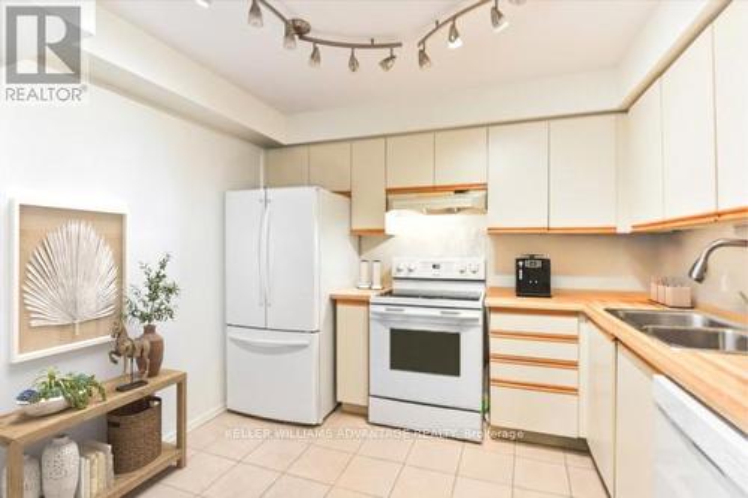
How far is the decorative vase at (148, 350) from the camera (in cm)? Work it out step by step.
Edges: (154, 325), (147, 377)
Physical size ≈ 29.6 cm
Apparent size = √((154 - 147)² + (377 - 325)²) = 52 px
Focal length ≈ 370 px
Distance = focal length × physical size / apparent size = 370 × 29.6 / 52 = 210.6 cm
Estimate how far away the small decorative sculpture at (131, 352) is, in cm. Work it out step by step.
Edges: (123, 323), (117, 390)
Physical size ≈ 35.9 cm
Apparent size = √((123 - 117)² + (390 - 323)²) = 67 px
Distance = focal length × physical size / apparent size = 370 × 35.9 / 67 = 198.3 cm
